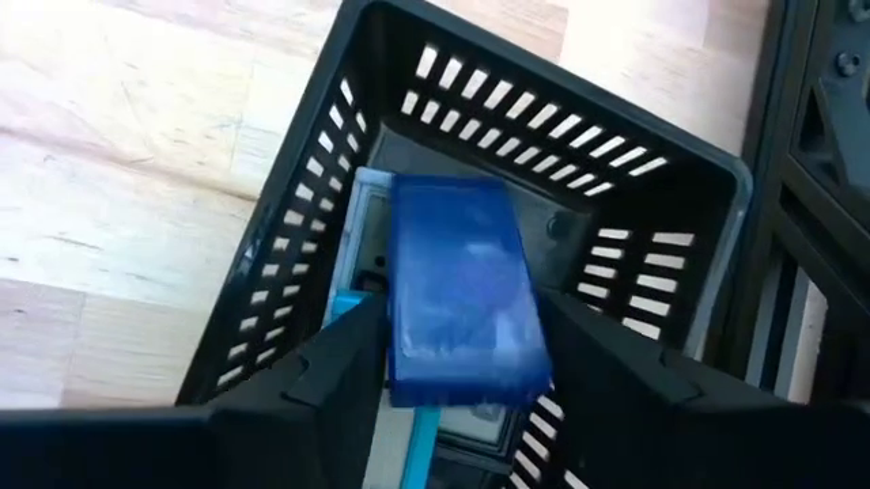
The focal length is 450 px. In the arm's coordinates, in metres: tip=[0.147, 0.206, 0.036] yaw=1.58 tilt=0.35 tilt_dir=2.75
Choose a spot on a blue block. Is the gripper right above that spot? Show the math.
Blue block: at (462, 272)
Where the gripper would land: (475, 318)
Error right in the image: about -0.004 m
Error up in the image: about 0.011 m
Image right, in the arm's axes = (cos(yaw), sin(yaw)) = (cos(1.58), sin(1.58)) = (-0.009, 1.000)
Image up, in the arm's axes = (-sin(yaw), cos(yaw)) = (-1.000, -0.009)
Move = error right * image right + error up * image up = -0.004 * (-0.009, 1.000) + 0.011 * (-1.000, -0.009) = (-0.011, -0.004) m
New position = tip + move = (0.147, 0.206) + (-0.011, -0.004) = (0.136, 0.202) m
Length of the move = sqrt((-0.011)^2 + (-0.004)^2) = 0.012 m
Lined up (within 0.02 m)? 0.012 < 0.02, so yes
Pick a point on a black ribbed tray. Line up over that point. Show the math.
Black ribbed tray: at (571, 136)
Where the gripper would land: (475, 318)
Error right in the image: about 0.031 m
Error up in the image: about 0.048 m
Image right, in the arm's axes = (cos(yaw), sin(yaw)) = (cos(1.58), sin(1.58)) = (-0.009, 1.000)
Image up, in the arm's axes = (-sin(yaw), cos(yaw)) = (-1.000, -0.009)
Move = error right * image right + error up * image up = 0.031 * (-0.009, 1.000) + 0.048 * (-1.000, -0.009) = (-0.048, 0.031) m
New position = tip + move = (0.147, 0.206) + (-0.048, 0.031) = (0.099, 0.237) m
Length of the move = sqrt((-0.048)^2 + 0.031^2) = 0.057 m
Lined up before moving (within 0.02 m)? 0.057 >= 0.02, so no
